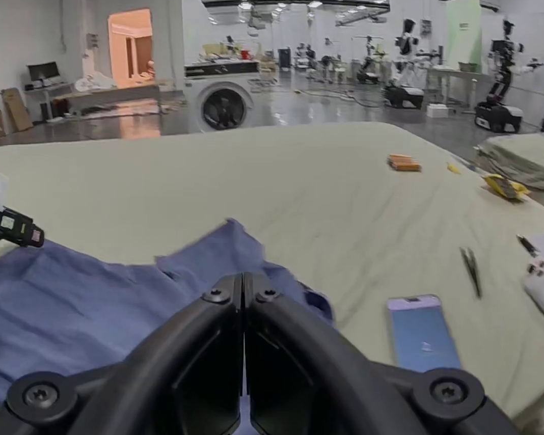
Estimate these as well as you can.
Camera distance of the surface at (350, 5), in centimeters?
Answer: 661.9
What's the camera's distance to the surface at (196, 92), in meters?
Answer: 1.998
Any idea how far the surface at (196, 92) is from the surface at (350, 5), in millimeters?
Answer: 7469
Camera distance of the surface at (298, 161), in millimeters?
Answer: 806
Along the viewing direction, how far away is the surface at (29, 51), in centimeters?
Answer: 383.8
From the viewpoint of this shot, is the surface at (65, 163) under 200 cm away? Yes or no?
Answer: Yes
